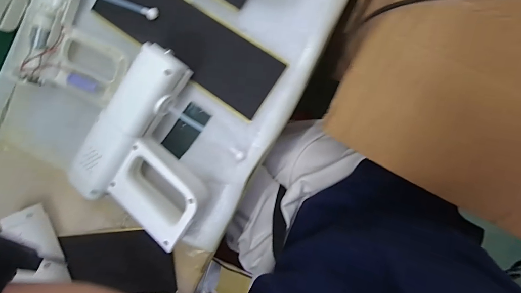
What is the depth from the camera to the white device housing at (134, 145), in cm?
39.3
